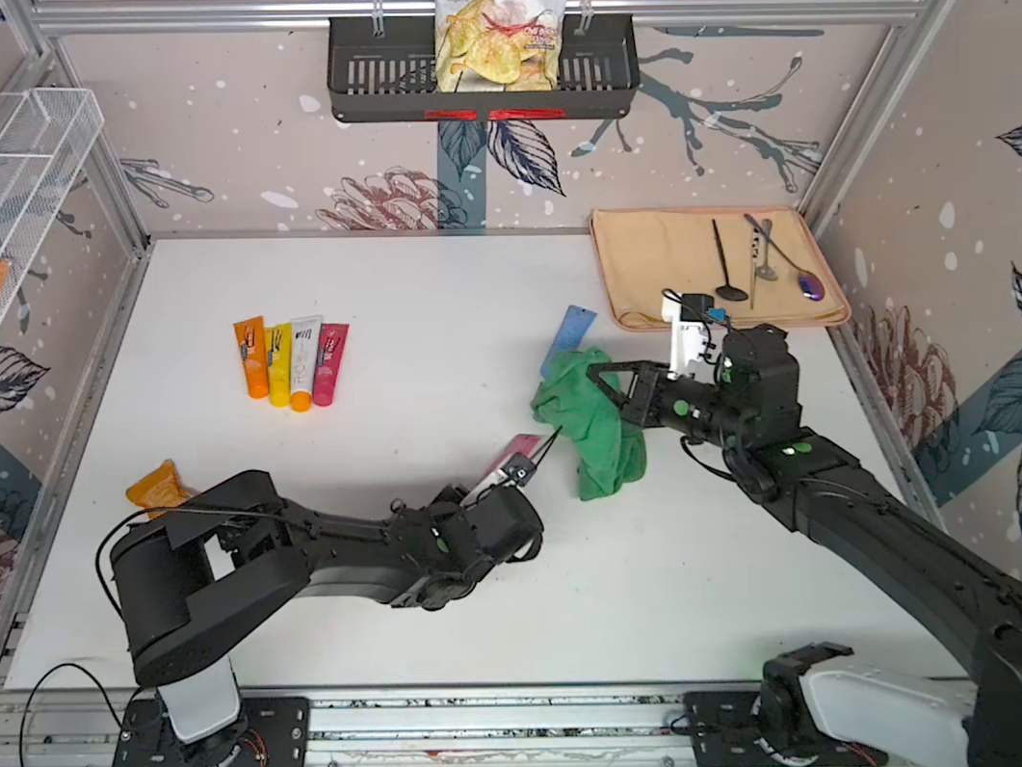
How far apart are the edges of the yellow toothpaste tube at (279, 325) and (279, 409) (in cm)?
14.5
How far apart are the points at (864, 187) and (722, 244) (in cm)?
22.9
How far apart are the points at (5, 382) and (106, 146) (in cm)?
40.8
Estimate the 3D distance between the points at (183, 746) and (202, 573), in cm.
25.7
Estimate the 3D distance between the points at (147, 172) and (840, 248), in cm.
118.1
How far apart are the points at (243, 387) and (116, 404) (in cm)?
18.8
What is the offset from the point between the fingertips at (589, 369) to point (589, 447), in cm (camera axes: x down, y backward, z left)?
9.1, 0.0, -0.1
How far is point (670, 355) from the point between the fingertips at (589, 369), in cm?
10.8
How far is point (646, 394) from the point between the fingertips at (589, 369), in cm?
10.8
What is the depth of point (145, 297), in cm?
116.0
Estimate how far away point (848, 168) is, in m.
1.14
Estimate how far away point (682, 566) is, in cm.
86.6
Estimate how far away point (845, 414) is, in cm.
101.8
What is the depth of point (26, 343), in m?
0.98
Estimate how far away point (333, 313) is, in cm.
112.1
